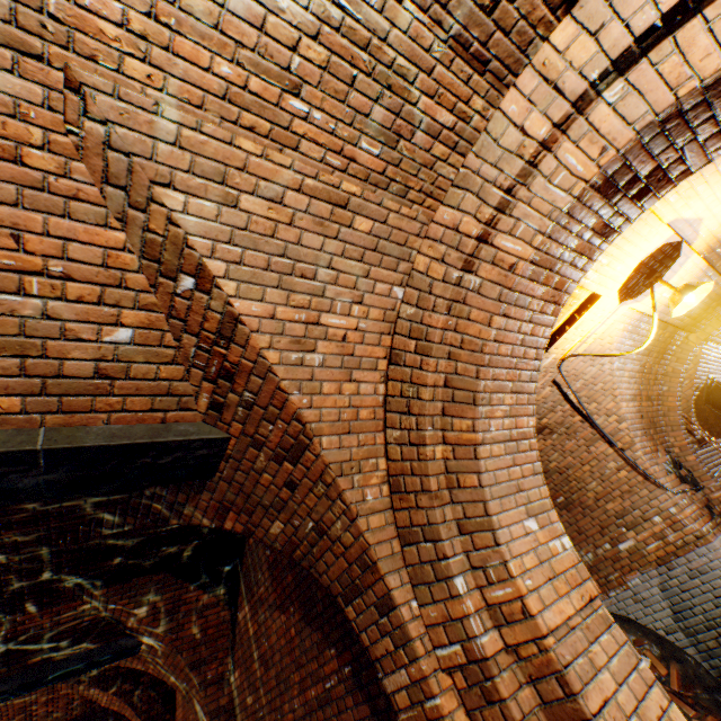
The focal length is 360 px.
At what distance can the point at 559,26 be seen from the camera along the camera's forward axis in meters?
1.81

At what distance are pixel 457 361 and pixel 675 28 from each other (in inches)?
70.9

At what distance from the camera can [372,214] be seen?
2312mm

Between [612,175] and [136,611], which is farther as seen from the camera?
[136,611]

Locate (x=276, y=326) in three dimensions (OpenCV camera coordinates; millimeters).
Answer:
(-519, -212, 2229)

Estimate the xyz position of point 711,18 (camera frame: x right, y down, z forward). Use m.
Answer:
(1.42, -1.39, 1.46)

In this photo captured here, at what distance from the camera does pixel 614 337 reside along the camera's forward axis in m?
4.88

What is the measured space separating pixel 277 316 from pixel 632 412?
6063mm

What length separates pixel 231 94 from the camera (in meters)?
1.64

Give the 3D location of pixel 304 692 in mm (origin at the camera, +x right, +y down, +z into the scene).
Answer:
(-564, 3354, 3645)

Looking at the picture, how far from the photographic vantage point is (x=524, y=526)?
2.26 m

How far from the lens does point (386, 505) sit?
260cm

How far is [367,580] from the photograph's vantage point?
2.47 metres

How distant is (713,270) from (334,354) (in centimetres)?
531

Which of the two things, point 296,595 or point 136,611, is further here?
point 136,611

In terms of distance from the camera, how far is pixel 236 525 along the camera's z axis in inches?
126

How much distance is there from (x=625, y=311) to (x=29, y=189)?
5786 millimetres

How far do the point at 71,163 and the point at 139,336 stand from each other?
0.89 metres

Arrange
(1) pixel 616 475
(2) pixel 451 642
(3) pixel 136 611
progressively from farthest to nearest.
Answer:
(1) pixel 616 475
(3) pixel 136 611
(2) pixel 451 642

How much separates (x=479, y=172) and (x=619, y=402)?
489 cm

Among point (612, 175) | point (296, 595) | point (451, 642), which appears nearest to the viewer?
point (612, 175)

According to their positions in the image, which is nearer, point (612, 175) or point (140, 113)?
point (140, 113)

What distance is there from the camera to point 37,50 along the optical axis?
1325 mm
